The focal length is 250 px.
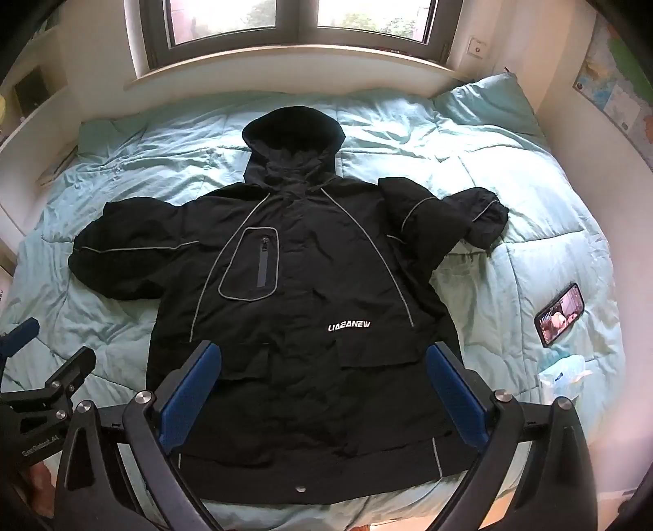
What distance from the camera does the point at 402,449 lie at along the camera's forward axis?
0.281 metres

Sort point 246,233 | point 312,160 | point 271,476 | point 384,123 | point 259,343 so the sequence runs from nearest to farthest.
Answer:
point 271,476
point 259,343
point 246,233
point 312,160
point 384,123

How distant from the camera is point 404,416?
30.3cm

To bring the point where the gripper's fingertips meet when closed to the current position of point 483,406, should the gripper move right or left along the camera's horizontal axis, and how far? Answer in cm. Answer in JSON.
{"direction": "right", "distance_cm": 5.4}

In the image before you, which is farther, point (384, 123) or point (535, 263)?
point (384, 123)

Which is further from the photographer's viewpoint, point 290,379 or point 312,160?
point 312,160

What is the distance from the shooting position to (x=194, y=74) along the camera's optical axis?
59.5 cm

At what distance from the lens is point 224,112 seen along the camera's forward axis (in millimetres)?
676

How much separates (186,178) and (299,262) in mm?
404

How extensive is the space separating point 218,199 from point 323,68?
59.5 cm

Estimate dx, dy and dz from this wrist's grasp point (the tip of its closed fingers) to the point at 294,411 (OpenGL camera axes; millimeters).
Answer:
(-44, -163, -185)

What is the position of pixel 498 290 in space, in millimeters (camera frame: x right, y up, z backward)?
(360, -41, -424)

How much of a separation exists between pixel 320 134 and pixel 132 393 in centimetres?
69.7

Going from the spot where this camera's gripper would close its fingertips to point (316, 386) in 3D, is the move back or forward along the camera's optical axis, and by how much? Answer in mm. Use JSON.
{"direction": "forward", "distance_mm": 207}

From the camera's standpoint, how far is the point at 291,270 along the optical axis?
44.7cm

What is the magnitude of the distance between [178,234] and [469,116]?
929 mm

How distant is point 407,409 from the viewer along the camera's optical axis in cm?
30.8

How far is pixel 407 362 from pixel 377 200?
1.158 ft

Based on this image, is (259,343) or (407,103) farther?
(407,103)

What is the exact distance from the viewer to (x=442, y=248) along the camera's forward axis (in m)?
0.389

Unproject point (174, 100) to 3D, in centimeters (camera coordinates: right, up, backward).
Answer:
(-57.8, 65.5, -66.7)

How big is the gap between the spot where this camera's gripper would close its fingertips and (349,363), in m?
0.247

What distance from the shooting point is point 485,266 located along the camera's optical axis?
461 mm

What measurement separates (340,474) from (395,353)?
0.668 ft

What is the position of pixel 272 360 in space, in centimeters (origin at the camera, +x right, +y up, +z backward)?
(-7.9, -13.7, -35.7)

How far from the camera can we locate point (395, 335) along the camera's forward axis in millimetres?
379

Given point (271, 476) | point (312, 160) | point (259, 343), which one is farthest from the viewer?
point (312, 160)
